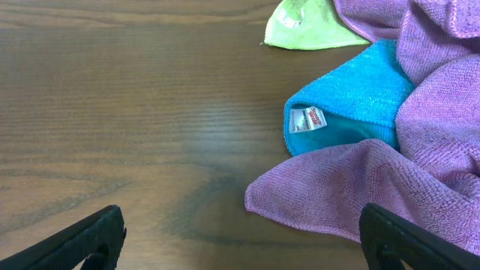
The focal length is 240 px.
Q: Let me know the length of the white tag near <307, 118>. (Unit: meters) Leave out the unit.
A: 0.028
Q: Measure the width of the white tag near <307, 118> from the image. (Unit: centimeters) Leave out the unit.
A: 1.9
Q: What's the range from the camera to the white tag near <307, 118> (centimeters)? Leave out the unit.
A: 20.2
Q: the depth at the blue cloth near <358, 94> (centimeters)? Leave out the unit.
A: 20.1
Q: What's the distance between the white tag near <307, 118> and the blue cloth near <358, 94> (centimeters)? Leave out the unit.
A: 4.7
